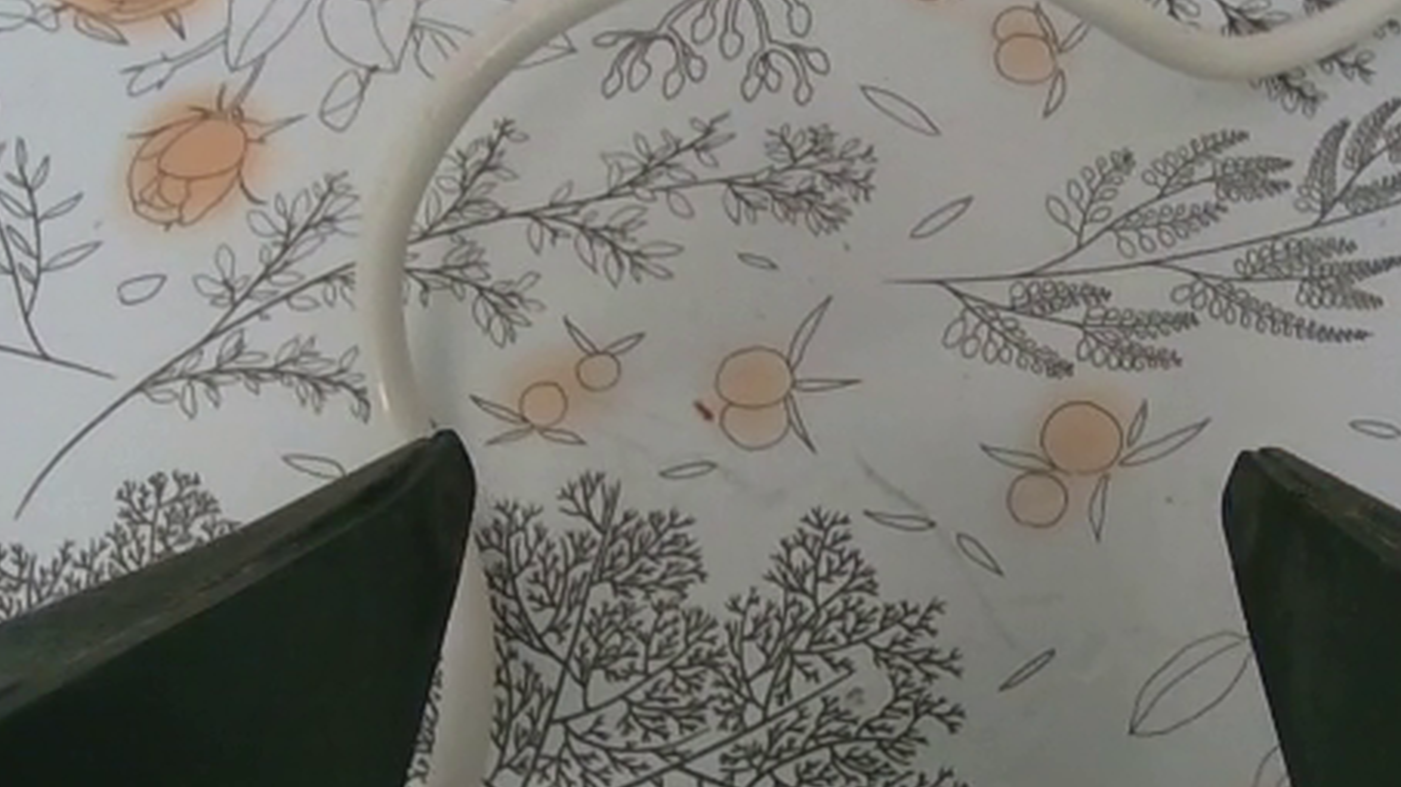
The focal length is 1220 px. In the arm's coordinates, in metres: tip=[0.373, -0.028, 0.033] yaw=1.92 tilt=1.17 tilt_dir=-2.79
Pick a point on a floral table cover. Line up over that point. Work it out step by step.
Floral table cover: at (862, 310)
Where the gripper would land: (846, 504)
Offset right in the image ≈ 0.002 m
Offset up in the image ≈ 0.029 m
Image right, in the arm's axes = (cos(yaw), sin(yaw)) = (cos(1.92), sin(1.92)) = (-0.342, 0.940)
Image up, in the arm's axes = (-sin(yaw), cos(yaw)) = (-0.940, -0.342)
Move = offset right · image right + offset up · image up = 0.002 · (-0.342, 0.940) + 0.029 · (-0.940, -0.342) = (-0.028, -0.008) m
Target = tip + move = (0.373, -0.028) + (-0.028, -0.008) = (0.345, -0.036) m
Distance to move = √((-0.028)² + (-0.008)²) = 0.029 m
Lined up already (within 0.02 m)? 0.029 ≥ 0.02, so no
